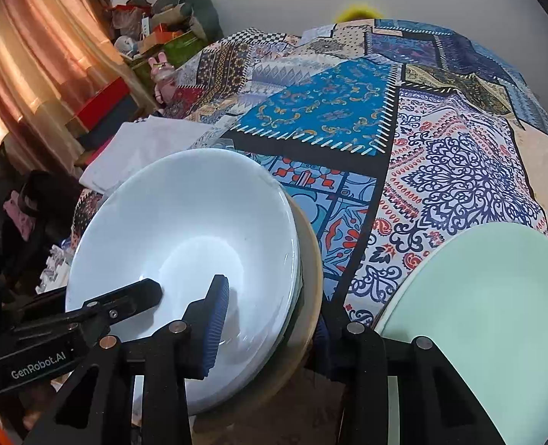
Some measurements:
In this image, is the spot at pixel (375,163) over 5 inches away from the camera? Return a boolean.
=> true
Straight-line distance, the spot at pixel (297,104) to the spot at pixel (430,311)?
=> approximately 10.2 inches
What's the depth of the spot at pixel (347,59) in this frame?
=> approximately 15.9 inches
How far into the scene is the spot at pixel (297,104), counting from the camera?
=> approximately 10.3 inches
